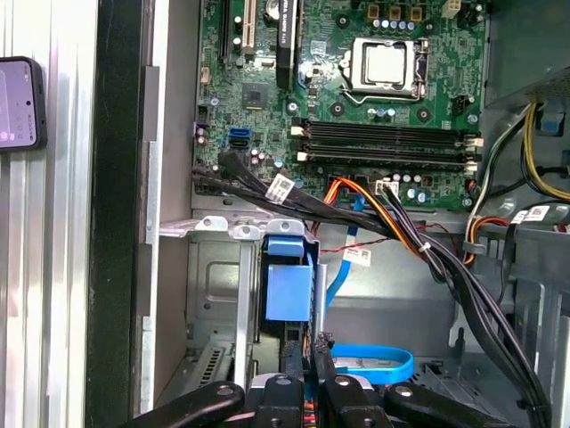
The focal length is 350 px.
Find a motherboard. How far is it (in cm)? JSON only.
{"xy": [321, 89], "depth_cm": 30.0}
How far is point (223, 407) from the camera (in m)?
0.10
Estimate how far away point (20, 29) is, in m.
0.31
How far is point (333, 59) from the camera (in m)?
0.30
